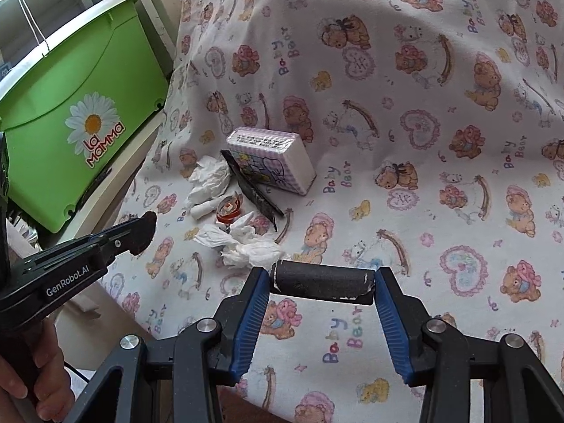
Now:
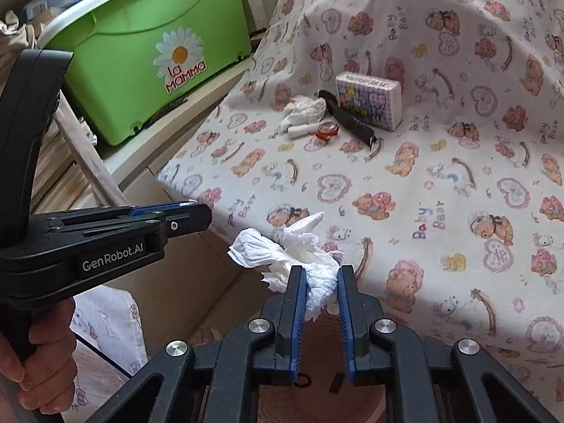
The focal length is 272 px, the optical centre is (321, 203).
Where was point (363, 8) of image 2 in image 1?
[243, 40]
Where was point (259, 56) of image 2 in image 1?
[168, 107]
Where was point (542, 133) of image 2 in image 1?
[506, 153]
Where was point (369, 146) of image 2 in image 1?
[275, 226]
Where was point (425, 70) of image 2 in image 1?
[333, 105]
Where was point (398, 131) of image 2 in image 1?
[310, 195]
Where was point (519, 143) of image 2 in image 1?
[474, 178]
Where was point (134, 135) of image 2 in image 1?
[70, 219]
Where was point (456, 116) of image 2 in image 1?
[385, 157]
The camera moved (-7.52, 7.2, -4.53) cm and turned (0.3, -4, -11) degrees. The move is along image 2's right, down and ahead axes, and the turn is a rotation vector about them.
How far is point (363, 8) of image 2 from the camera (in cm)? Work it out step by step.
Same point in image 1: (243, 40)
Lens distortion: too large to triangulate
Depth ≈ 25.5 cm
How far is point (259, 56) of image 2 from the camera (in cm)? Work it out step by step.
Same point in image 1: (168, 107)
Lens distortion: too large to triangulate
Depth ≈ 43.2 cm
